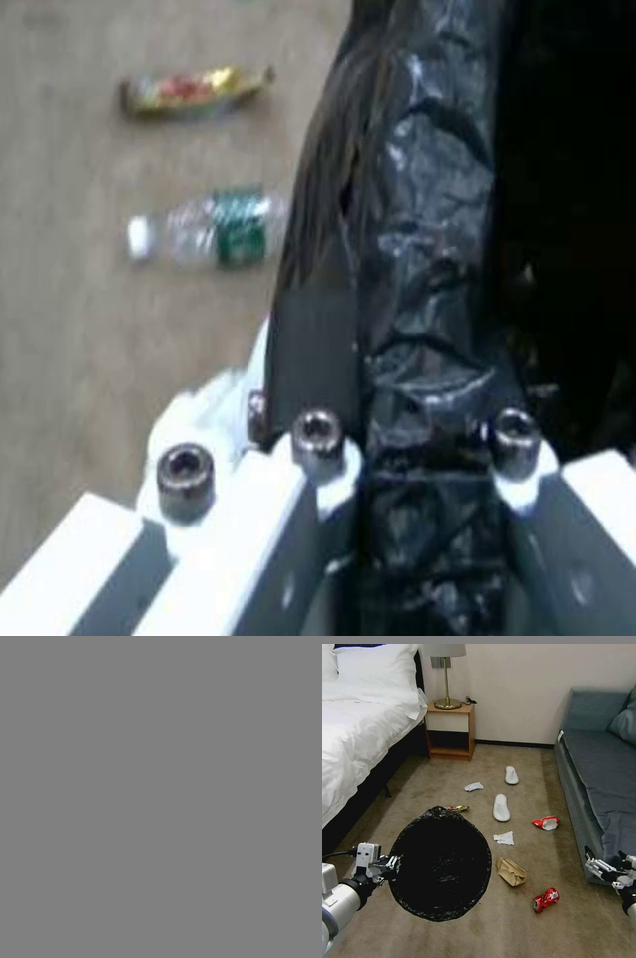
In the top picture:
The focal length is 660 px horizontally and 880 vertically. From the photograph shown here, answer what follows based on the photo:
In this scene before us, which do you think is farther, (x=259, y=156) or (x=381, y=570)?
(x=259, y=156)

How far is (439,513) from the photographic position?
9.2cm

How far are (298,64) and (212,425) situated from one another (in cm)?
47.7

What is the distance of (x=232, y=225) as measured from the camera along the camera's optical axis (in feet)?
2.28

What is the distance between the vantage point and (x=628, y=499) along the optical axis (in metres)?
0.08

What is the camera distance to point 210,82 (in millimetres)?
850

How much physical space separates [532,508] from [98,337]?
0.62 meters

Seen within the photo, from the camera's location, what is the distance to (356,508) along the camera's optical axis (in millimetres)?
95

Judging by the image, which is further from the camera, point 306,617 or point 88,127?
point 88,127

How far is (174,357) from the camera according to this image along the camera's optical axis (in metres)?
0.67

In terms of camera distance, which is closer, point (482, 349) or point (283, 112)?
point (482, 349)

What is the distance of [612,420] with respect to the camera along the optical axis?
258 millimetres

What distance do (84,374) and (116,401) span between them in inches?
1.59

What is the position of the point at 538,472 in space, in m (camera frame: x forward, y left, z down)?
(0.096, -0.032, 0.017)

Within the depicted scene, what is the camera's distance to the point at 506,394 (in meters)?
0.10

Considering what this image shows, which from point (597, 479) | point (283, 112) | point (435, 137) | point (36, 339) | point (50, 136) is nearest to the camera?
point (597, 479)

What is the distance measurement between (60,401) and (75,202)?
199 mm

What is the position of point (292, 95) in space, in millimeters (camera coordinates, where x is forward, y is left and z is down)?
(900, 34, -233)

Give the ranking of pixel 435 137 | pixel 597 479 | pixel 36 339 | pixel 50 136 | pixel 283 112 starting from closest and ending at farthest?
pixel 597 479 < pixel 435 137 < pixel 36 339 < pixel 50 136 < pixel 283 112

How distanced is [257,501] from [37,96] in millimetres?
837

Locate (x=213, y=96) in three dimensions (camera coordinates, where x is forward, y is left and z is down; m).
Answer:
(0.843, 0.136, -0.217)

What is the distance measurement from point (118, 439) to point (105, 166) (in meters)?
0.28

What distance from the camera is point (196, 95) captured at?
2.745 ft
